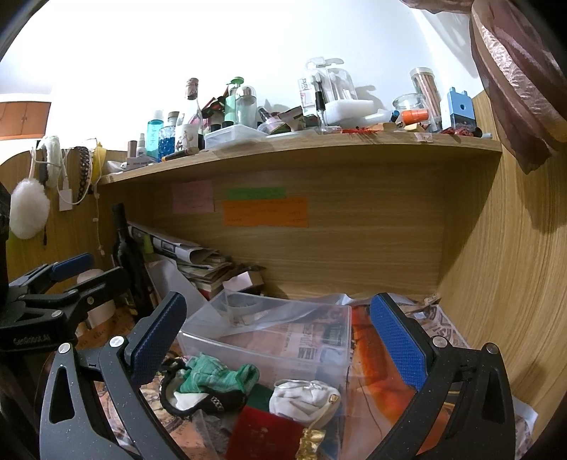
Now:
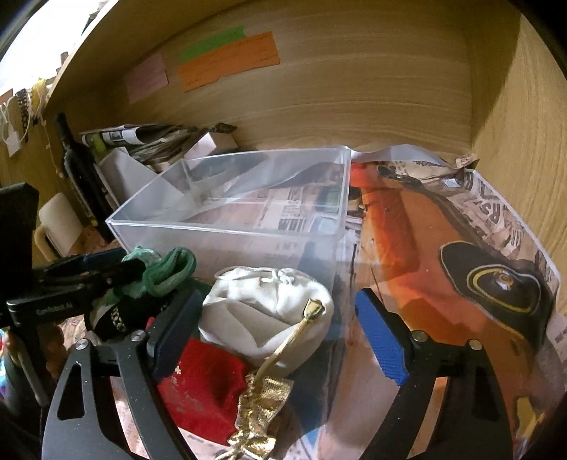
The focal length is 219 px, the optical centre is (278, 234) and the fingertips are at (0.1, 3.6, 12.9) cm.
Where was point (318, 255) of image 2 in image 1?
[325, 372]
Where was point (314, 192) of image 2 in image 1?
[321, 329]
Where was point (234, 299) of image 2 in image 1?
[290, 397]
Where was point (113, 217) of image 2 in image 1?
[183, 329]
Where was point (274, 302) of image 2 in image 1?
[311, 397]
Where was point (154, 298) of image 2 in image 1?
[242, 393]
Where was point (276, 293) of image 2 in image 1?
[311, 393]
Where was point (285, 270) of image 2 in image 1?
[313, 381]
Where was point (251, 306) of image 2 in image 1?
[299, 400]
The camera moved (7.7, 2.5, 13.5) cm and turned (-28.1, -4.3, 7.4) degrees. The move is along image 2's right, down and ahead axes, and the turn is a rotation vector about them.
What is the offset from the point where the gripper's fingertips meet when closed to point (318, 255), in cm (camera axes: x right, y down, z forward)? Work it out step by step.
In image 1: (325, 372)
Lens distortion: too large to triangulate
Depth by eye ≈ 13.5 cm
Right of the camera = (x − centre x) × depth ÷ focal length = (318 − 278) × 13.5 ÷ 219 = 2.5 cm
Down from the camera = (y − centre y) × depth ÷ focal length = (255 − 234) × 13.5 ÷ 219 = 1.3 cm
From the fingertips = (right, down, depth) − fingertips = (2.5, 1.3, 13.5) − (0.1, 3.6, 12.9) = (2.4, -2.3, 0.6) cm
Between the fingers? no
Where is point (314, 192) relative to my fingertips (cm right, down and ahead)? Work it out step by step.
In image 1: (321, 329)
Lens distortion: too large to triangulate
Depth by eye ≈ 29.7 cm
Right of the camera ≈ 5.1 cm
Down from the camera ≈ -5.8 cm
From the fingertips = (right, down, depth) − fingertips = (5.1, -5.8, 29.7) − (0.1, 3.6, 12.9) = (5.0, -9.4, 16.8) cm
Between the fingers? no
